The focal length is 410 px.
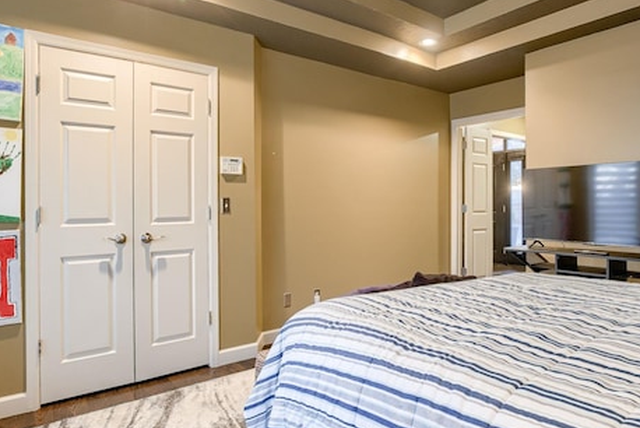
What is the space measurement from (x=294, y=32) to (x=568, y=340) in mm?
2870

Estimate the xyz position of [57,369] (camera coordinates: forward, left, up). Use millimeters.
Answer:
(2425, 1582, -939)

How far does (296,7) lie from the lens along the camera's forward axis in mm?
3139

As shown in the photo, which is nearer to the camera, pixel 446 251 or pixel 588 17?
pixel 588 17

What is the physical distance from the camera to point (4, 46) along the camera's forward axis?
2.27 metres

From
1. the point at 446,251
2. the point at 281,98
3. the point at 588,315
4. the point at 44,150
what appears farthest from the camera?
the point at 446,251

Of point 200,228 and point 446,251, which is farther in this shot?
point 446,251

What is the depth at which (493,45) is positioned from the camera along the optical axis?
12.2 feet

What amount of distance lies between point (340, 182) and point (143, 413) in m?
2.54

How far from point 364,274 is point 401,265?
1.85 feet

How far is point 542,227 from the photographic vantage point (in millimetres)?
3425

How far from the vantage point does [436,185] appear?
4.89m

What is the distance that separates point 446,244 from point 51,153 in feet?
13.5

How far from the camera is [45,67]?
7.90 feet

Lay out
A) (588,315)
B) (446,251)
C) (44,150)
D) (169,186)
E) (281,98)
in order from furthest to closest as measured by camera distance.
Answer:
1. (446,251)
2. (281,98)
3. (169,186)
4. (44,150)
5. (588,315)

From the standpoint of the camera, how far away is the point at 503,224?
7.28 meters

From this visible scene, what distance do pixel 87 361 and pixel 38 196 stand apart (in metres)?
1.05

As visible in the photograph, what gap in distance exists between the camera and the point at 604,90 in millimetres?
3330

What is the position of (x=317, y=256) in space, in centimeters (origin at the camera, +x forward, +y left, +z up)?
(388, 3, -40)

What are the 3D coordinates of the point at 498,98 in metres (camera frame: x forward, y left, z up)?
(4.62, -1.95, 1.27)

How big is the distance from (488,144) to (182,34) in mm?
4018

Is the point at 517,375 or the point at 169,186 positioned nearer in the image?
the point at 517,375

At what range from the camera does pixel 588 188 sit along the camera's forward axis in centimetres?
317
